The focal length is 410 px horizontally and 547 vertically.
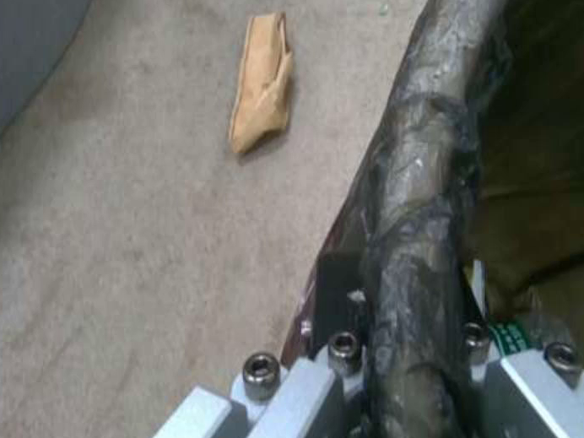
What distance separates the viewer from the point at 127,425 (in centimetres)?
45.2

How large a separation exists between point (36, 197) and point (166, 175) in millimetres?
175

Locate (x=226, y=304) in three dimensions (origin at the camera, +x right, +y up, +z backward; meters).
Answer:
(-0.077, -0.077, -0.499)

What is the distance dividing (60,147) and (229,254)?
0.960 feet

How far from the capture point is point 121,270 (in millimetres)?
528

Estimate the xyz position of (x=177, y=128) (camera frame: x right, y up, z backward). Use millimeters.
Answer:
(-165, 98, -621)

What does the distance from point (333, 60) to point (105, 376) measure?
0.465 metres

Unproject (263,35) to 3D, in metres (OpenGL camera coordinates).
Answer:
(-0.041, 0.205, -0.630)

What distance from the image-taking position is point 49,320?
0.508 metres

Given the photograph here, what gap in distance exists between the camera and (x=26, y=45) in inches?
24.89

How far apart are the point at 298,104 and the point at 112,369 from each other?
0.366 m

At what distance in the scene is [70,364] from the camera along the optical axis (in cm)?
48.5

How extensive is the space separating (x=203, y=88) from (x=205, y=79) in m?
0.014

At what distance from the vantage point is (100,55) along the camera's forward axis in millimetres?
699

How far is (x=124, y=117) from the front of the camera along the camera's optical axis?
0.637 m

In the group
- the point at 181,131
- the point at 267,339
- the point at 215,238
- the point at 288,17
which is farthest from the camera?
the point at 288,17

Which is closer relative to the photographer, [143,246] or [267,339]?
[267,339]

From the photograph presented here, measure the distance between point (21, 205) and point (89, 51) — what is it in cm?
22.9

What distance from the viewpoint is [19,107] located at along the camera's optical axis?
64.6 cm

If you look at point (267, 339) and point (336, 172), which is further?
point (336, 172)

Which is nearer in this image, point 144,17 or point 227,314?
point 227,314

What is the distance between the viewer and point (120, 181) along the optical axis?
586 millimetres

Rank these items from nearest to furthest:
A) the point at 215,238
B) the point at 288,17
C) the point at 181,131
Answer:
the point at 215,238 → the point at 181,131 → the point at 288,17
